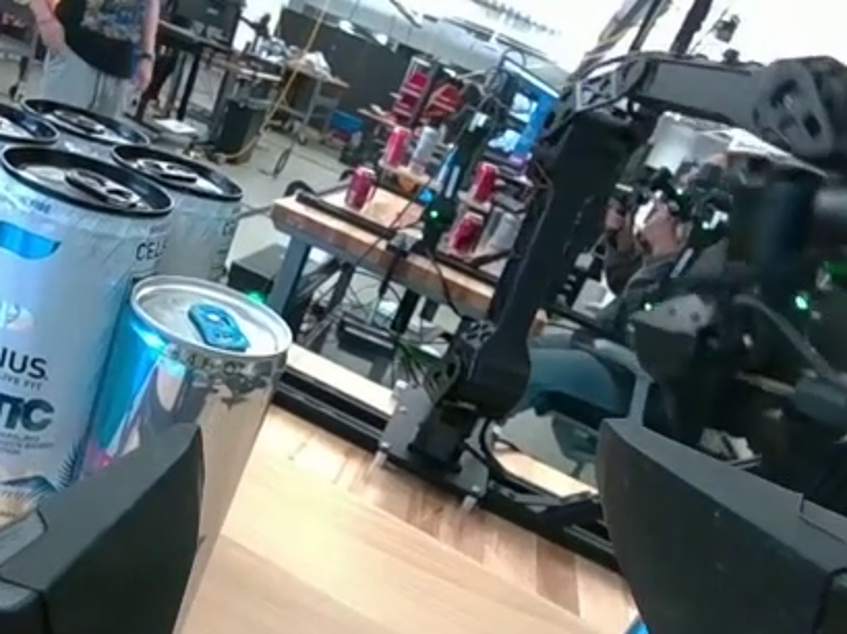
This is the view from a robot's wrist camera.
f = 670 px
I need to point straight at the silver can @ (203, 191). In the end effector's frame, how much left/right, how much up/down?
left: 2.4in, then up: 0.8in

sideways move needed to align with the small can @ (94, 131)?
left: 4.5in

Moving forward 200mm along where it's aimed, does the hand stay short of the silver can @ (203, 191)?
no

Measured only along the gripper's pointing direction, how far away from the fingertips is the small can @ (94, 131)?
8.1in

